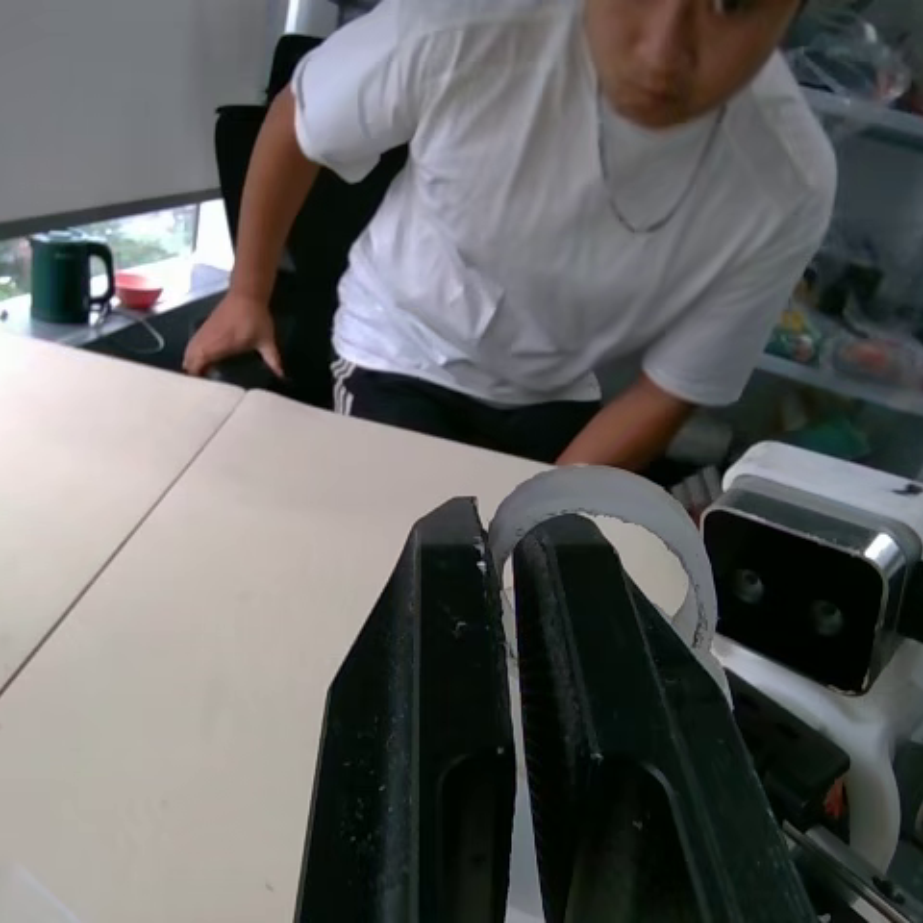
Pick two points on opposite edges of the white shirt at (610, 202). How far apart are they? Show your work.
Real span ≈ 44.9 cm
Opposite edges: (383, 202), (831, 202)
Span in the image = 831 - 383 = 448 px
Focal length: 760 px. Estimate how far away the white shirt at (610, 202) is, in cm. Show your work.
Distance = focal length · real span / span in the image = 760 · 44.9 / 448 = 76.2 cm
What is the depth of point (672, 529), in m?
0.09
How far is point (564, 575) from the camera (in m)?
0.08
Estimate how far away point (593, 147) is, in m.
0.70
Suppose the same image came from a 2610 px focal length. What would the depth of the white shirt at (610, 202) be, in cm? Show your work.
Distance = focal length · real span / span in the image = 2610 · 44.9 / 448 = 261.6 cm
